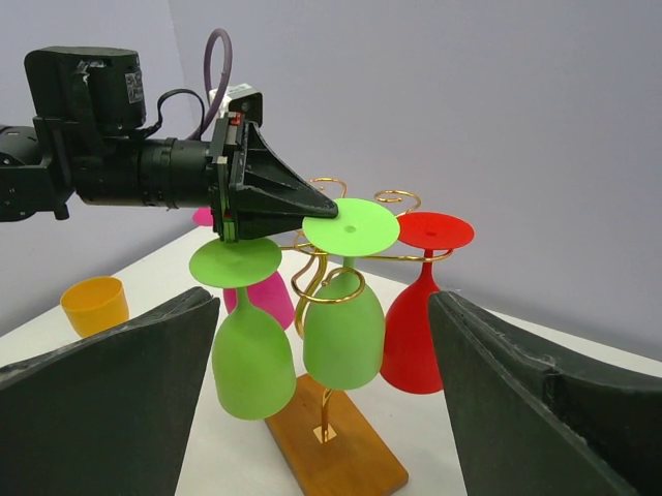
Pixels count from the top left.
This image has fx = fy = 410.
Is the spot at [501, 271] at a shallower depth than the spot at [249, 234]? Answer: no
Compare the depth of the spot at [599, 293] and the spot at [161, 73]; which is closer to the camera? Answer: spot at [599, 293]
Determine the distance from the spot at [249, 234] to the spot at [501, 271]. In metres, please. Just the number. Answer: 0.612
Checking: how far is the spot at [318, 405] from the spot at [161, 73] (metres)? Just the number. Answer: 0.803
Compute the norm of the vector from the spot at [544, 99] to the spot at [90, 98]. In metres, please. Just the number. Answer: 0.611
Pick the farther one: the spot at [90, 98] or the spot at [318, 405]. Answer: spot at [318, 405]
